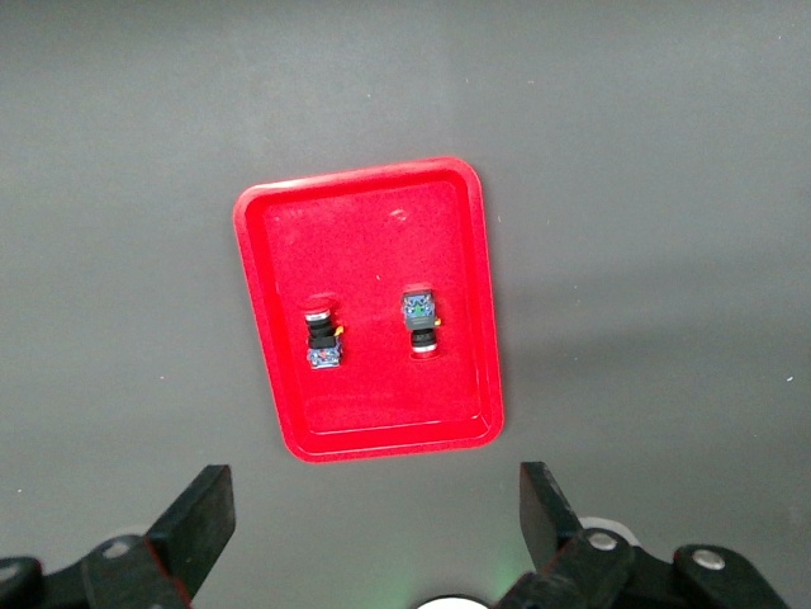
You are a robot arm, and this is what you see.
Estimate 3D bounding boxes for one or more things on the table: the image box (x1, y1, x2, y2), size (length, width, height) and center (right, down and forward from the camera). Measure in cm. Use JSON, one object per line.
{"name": "red plastic tray", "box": [234, 157, 503, 462], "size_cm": [33.1, 26.4, 2.5], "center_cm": [-3.4, 1.9, 56.1]}

